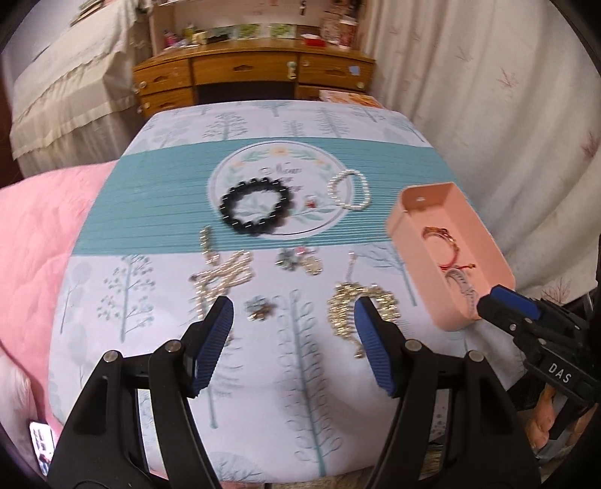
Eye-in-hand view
- what depth is the spot at [213, 278] at
Give it in inches.
- about 9.0 in
- Measure the straight-line distance from the spot at [271, 182] to the spot at [108, 242]. Give it in inches.
- about 9.7 in
- Does the camera see the spot at [271, 182] at a greater distance than the spot at [268, 40]? True or false?
- false
